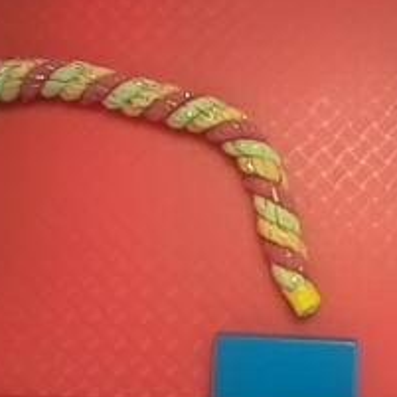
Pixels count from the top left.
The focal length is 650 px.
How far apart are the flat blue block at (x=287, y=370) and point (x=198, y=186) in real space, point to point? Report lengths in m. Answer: roughly 0.092m
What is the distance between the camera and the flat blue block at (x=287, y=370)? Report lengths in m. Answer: The camera is 0.273m from the flat blue block at (x=287, y=370).
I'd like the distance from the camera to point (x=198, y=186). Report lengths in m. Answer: Looks like 0.305m.
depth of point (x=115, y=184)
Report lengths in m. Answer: Its depth is about 0.311m.
